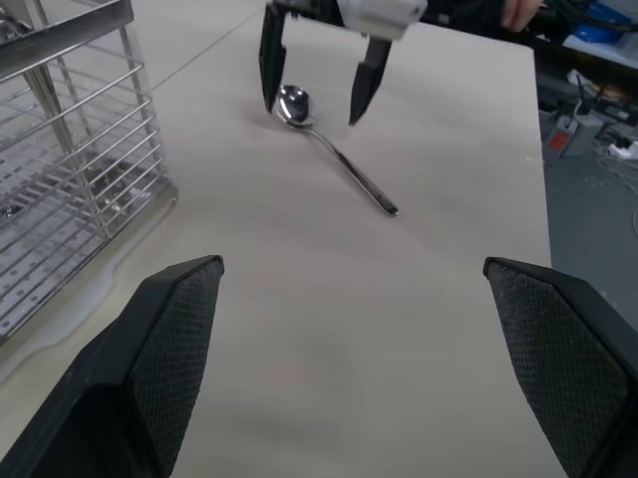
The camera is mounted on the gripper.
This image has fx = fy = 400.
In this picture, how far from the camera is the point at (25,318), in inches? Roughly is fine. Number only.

8

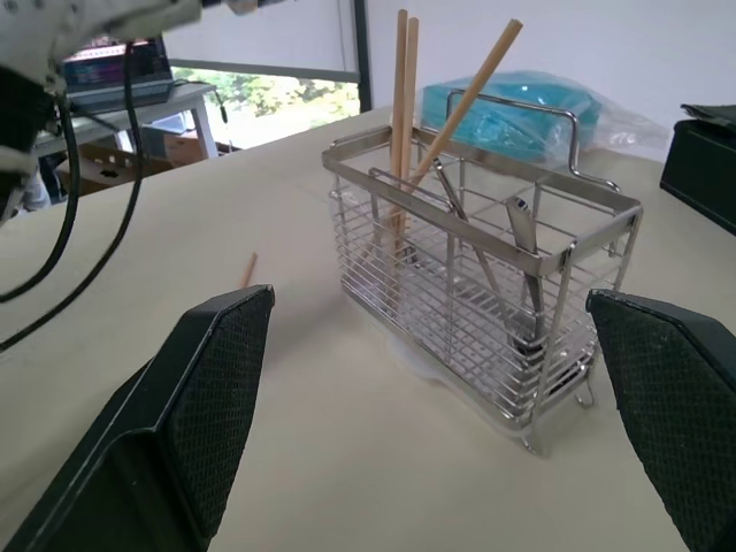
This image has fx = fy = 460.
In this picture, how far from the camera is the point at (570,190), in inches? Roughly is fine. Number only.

10

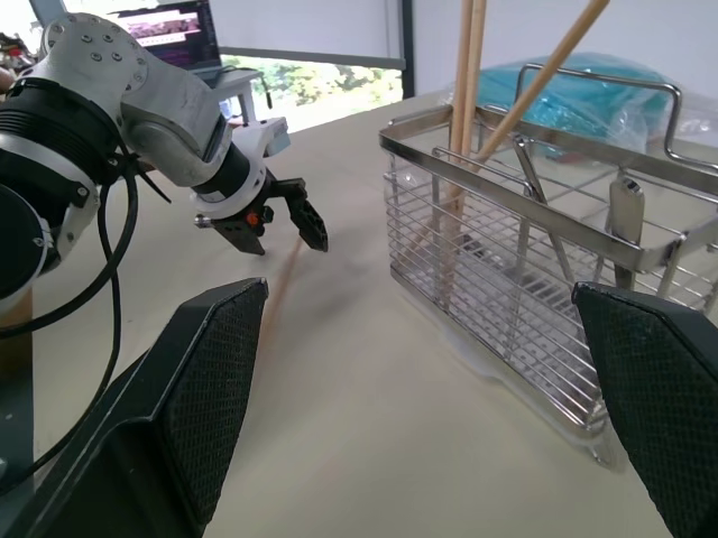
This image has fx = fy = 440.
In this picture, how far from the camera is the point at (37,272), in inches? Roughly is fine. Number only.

9

